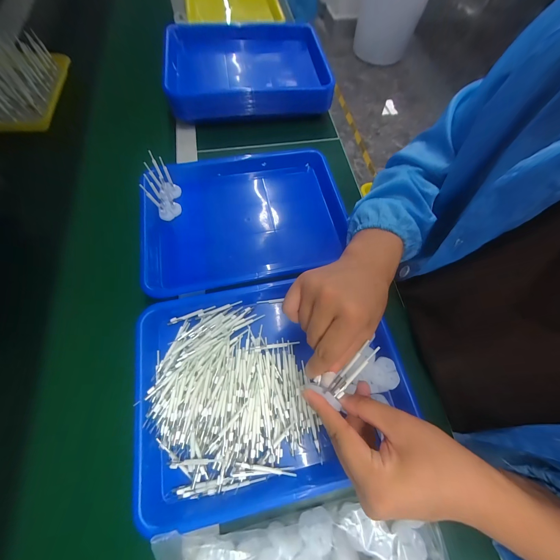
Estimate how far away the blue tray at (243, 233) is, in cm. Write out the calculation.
Edges: (140, 238), (345, 208)
Actual size ≈ 37.1 cm
Apparent size = √((345 - 140)² + (238 - 208)²) = 207 px
Focal length ≈ 240 px
Distance = focal length × actual size / apparent size = 240 × 37.1 / 207 = 43.0 cm
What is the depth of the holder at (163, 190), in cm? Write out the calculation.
Edges: (143, 162), (178, 216)
Actual size ≈ 10.5 cm
Apparent size = √((178 - 143)² + (216 - 162)²) = 64 px
Distance = focal length × actual size / apparent size = 240 × 10.5 / 64 = 39.4 cm
